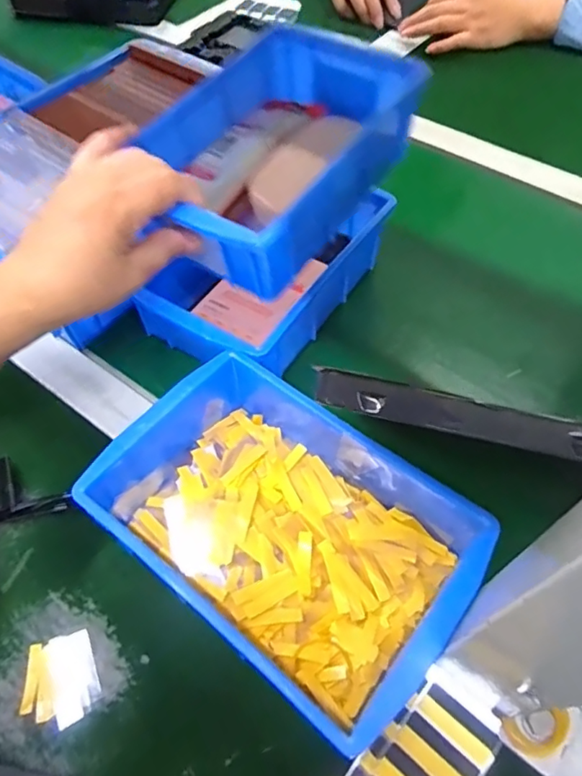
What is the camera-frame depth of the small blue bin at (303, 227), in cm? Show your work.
Edge pixels: (411, 59), (218, 274)
Actual size across the view ≈ 19.7 cm
Apparent size = √((411 - 218)² + (274 - 59)²) = 289 px
Focal length ≈ 550 px
Depth = focal length × actual size / apparent size = 550 × 19.7 / 289 = 37.5 cm
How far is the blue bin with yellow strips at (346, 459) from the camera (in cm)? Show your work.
Edge pixels: (158, 399), (435, 660)
Actual size across the view ≈ 22.0 cm
Apparent size = √((435 - 158)² + (660 - 399)²) = 381 px
Depth = focal length × actual size / apparent size = 550 × 22.0 / 381 = 31.8 cm
